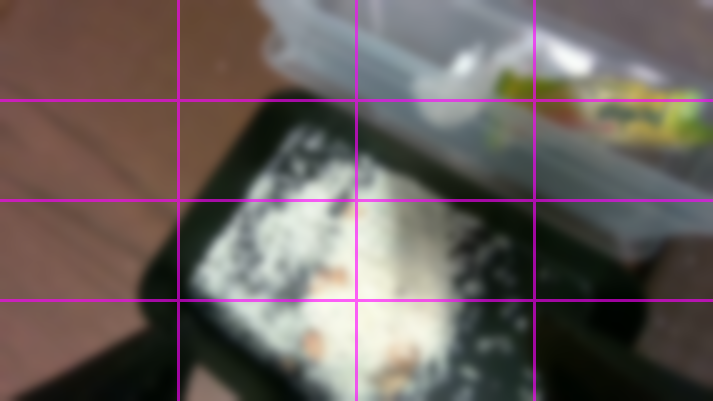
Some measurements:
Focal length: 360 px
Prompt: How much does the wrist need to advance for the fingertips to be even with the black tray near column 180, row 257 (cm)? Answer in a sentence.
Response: The axial distance from the jaws to the black tray near column 180, row 257 is 14.3 centimeters.

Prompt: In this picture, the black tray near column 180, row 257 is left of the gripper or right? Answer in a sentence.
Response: To center on the black tray near column 180, row 257, the arm must translate left.

